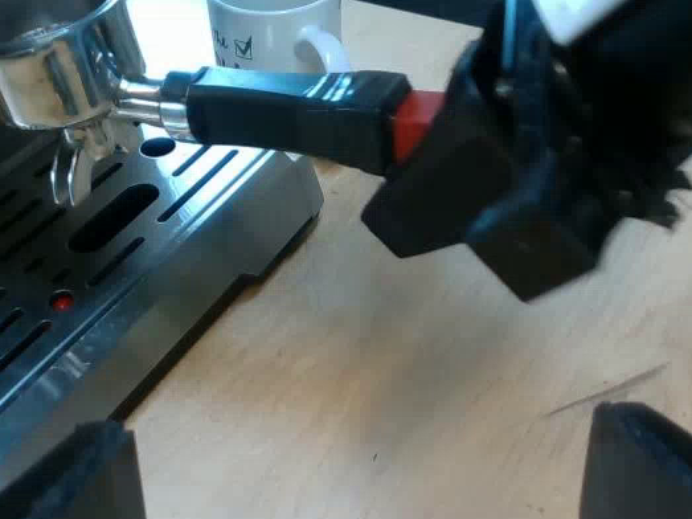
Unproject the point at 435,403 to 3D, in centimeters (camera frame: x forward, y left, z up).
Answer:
(37.3, -4.2, -6.7)

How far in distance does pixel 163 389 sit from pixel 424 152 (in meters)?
0.21

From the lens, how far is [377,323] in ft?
1.35

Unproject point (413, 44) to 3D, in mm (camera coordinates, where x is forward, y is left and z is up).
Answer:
(630, -52, 166)

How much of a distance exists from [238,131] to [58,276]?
0.441ft

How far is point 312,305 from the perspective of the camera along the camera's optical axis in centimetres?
42.1

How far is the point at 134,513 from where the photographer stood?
11.6cm

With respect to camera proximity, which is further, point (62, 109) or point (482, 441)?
point (482, 441)

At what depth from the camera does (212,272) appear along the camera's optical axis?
1.252 ft

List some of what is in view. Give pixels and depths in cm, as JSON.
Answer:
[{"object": "metal holder", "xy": [44, 62], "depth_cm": 27.6}, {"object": "white mug", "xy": [269, 17], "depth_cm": 46.1}]

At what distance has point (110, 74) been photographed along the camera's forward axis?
289 millimetres

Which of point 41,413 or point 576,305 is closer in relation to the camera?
point 41,413

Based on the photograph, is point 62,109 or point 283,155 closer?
point 62,109

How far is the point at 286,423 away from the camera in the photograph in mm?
365

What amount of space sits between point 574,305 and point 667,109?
0.795ft

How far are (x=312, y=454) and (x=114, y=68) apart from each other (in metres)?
0.18

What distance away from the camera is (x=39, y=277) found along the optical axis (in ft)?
1.17

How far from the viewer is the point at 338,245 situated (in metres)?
0.46
